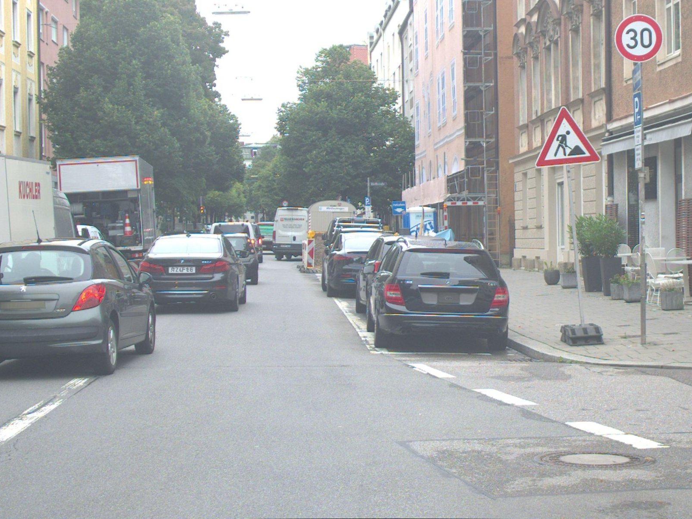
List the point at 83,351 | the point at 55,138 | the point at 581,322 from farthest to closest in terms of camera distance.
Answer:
the point at 55,138, the point at 581,322, the point at 83,351

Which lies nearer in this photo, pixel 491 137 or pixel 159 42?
pixel 491 137

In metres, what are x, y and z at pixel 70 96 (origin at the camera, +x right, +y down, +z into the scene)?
(-11.90, -7.00, 64.17)

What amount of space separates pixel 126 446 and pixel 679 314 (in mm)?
14262

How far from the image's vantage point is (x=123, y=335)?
1592 centimetres

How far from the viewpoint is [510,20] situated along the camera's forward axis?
5424 centimetres

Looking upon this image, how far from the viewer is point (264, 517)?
26.4ft

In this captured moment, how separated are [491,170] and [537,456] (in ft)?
152

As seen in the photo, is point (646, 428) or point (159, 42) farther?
point (159, 42)

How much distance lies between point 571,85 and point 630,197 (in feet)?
26.7

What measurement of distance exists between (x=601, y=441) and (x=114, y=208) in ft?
128

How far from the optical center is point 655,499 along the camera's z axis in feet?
27.9

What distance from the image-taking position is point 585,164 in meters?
18.7

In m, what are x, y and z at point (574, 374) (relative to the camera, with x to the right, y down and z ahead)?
(2.47, 1.24, 16.05)

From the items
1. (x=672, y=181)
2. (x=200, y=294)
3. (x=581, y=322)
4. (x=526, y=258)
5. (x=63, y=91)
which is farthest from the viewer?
(x=63, y=91)

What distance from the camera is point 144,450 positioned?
34.3ft

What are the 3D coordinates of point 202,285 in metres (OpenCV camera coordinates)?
(-2.57, 0.47, 26.50)

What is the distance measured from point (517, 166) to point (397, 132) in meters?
26.1

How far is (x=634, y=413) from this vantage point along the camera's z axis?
40.4 ft

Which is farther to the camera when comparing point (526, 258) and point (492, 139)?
point (492, 139)

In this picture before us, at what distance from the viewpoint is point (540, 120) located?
49375 mm

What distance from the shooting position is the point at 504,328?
18.8 m

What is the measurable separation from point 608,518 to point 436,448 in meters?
2.59
